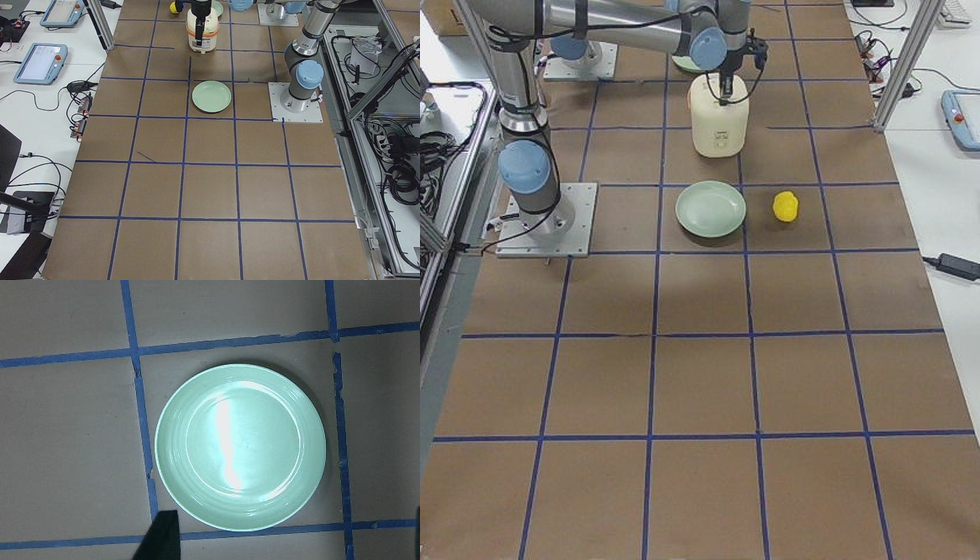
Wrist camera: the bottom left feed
Input: What's the minimum gripper opening that fits around the green plate at [241, 447]? (in inches)
Output: 8.2
Input: what depth is the green plate at [241, 447] at
(in inches)
Output: 19.0
